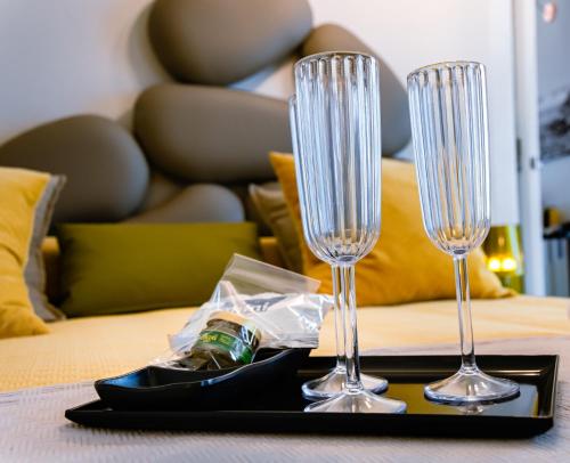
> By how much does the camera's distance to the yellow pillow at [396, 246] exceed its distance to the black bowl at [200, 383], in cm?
73 cm
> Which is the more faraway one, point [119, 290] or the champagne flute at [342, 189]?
point [119, 290]
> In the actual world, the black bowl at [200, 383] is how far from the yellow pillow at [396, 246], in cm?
76 cm
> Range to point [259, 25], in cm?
172 cm
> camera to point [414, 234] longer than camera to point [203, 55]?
no
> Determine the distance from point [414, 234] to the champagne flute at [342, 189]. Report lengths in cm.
71 cm
